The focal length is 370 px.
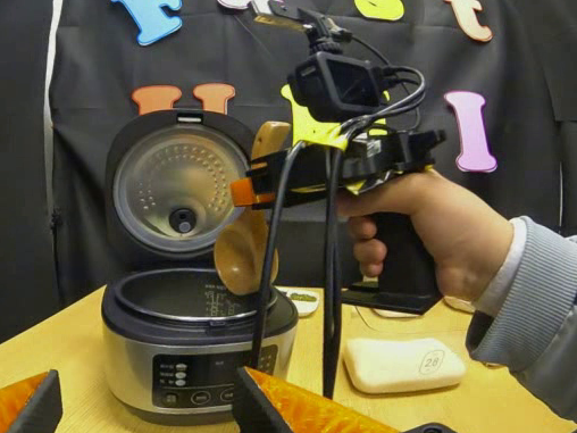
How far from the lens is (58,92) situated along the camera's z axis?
93.7cm

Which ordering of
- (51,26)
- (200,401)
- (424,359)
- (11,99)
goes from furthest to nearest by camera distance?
(51,26), (11,99), (424,359), (200,401)

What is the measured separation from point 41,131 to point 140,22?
1.765 ft

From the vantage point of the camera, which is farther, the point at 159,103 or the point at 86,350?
the point at 159,103

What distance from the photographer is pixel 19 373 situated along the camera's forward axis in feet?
1.12

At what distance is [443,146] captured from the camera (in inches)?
41.34

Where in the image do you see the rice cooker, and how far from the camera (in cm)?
(192, 342), 29.9 cm

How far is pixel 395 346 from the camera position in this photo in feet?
1.67

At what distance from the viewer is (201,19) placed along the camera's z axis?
3.279ft

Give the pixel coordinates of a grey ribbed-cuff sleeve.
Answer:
(571,317)

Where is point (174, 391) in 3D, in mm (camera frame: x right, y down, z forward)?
(-97, 194, 303)

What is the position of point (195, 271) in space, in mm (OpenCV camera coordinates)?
(-128, 88, 493)

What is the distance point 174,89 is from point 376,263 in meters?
0.96

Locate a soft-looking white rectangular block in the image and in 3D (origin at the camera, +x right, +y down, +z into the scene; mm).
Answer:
(403, 364), at (176, 219, 449)

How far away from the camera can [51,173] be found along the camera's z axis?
960mm

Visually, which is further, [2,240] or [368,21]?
[368,21]

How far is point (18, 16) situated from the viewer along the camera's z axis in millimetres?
736

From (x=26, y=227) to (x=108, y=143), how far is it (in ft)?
1.29

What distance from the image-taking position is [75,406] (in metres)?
0.32

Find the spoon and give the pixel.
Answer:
(243,257)

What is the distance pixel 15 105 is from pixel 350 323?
43.68 inches
